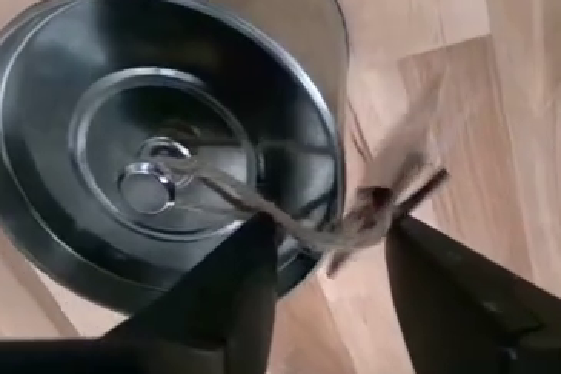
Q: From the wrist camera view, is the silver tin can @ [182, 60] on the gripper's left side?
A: Yes
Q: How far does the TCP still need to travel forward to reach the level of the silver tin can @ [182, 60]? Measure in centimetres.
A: 0.7
